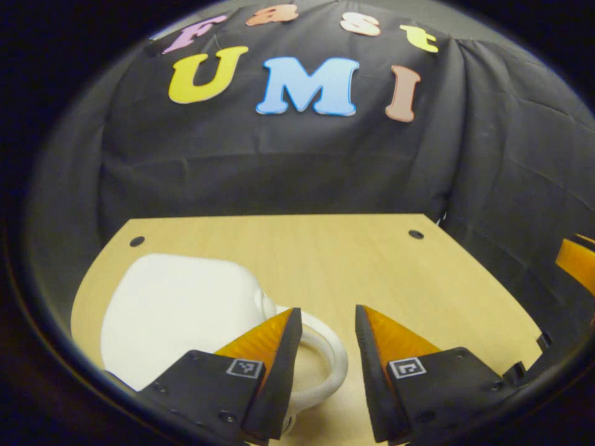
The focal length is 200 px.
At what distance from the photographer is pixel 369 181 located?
33.55 inches

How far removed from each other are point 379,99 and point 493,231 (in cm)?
99.7

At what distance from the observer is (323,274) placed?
43.0 centimetres

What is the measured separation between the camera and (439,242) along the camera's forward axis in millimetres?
536

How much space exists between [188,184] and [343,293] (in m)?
0.834

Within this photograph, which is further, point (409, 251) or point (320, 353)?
point (409, 251)

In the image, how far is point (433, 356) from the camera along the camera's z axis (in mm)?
52

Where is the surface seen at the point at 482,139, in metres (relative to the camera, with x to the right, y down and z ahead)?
(0.946, -0.527, 0.623)

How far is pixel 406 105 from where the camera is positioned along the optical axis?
0.666 metres

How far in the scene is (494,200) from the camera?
0.679 meters

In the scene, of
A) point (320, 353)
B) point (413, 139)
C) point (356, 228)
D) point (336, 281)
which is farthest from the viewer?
point (413, 139)

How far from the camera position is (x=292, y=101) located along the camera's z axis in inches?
26.60

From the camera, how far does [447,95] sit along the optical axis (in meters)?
0.607

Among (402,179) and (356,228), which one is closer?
(356,228)

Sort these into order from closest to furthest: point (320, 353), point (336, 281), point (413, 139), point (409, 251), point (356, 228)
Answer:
point (320, 353)
point (336, 281)
point (409, 251)
point (356, 228)
point (413, 139)

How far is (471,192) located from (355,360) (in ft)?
3.446

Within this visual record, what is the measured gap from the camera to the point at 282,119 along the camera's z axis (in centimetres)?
71.5

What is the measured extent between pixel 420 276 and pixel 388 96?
0.836m

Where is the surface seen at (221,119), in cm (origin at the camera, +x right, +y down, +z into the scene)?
(-34.1, -49.0, 69.8)

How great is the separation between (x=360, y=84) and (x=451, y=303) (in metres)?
0.940

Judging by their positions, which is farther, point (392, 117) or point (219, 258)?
point (392, 117)

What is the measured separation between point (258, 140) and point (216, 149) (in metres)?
0.190

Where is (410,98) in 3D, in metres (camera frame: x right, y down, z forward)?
(0.492, -0.670, 0.646)
